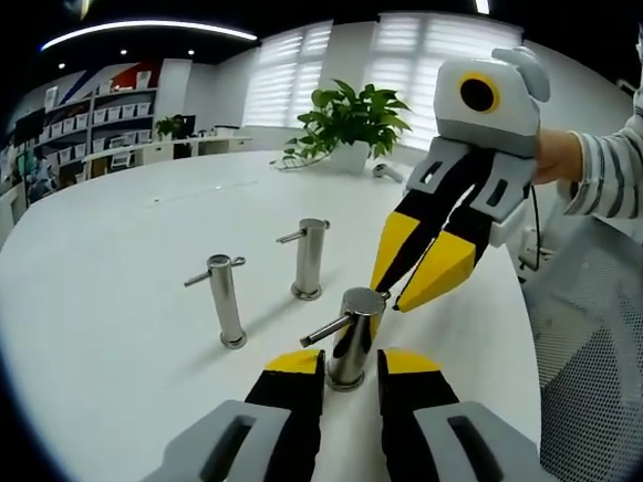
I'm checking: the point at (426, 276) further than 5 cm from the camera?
Yes.

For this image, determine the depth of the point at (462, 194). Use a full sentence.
The camera is separated from the point at (462, 194) by 14.3 cm.

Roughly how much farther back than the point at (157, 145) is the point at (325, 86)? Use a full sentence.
How much farther the point at (325, 86) is than the point at (157, 145) from the camera: 55.1 cm.

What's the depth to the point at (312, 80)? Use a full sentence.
The distance between the lens and the point at (312, 80) is 272.5 cm.

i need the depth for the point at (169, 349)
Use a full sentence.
The point at (169, 349) sits 12.2 cm from the camera.

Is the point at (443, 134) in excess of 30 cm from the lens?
No.

